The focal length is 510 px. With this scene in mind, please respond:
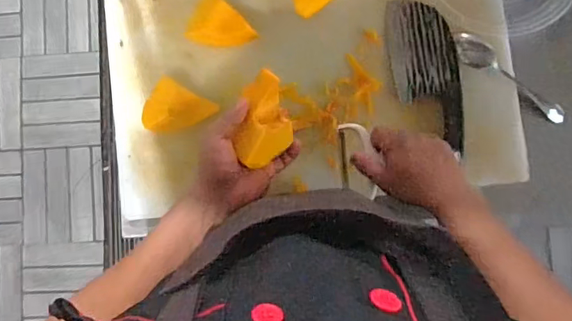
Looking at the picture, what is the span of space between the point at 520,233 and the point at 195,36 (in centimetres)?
127.3

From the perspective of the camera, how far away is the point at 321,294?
32.9 centimetres

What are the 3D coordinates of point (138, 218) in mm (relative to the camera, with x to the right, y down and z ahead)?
(-232, 89, 791)

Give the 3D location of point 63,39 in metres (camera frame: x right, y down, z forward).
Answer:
(-0.729, -0.398, 1.598)

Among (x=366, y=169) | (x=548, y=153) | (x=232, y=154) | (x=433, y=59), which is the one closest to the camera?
(x=232, y=154)

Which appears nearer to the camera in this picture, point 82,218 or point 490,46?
point 490,46

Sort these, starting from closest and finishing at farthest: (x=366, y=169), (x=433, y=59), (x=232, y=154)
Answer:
(x=232, y=154) < (x=366, y=169) < (x=433, y=59)

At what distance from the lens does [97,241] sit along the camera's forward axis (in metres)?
1.586

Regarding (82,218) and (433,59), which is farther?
(82,218)

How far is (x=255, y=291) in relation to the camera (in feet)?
1.126

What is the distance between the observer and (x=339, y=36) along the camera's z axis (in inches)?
30.96

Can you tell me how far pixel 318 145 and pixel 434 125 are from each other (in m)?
0.170

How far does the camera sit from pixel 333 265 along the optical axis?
0.350m

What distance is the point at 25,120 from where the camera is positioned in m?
1.609

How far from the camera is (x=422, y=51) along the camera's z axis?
0.737 m

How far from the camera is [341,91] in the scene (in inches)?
30.01

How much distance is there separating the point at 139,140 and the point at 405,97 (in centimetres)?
40.7

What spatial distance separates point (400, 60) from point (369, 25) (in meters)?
0.080

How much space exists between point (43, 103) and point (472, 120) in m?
1.369

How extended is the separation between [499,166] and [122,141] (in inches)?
22.22

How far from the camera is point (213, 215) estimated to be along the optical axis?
56.2cm

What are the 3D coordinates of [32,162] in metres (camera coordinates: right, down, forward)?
(-0.815, 0.003, 1.598)

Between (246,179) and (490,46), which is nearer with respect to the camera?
(246,179)
